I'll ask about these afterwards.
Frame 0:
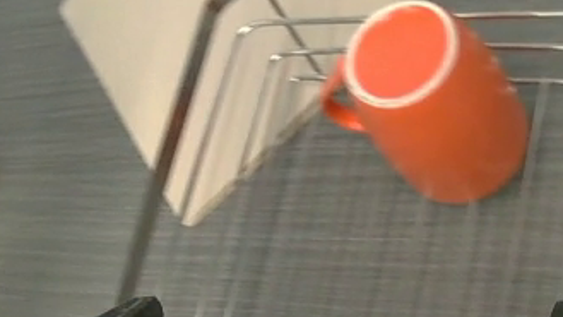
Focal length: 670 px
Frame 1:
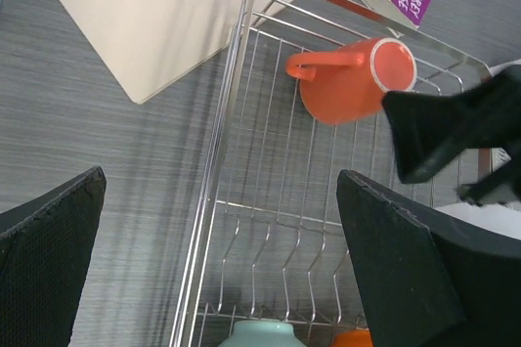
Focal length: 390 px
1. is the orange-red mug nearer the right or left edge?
right
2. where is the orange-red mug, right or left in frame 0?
right
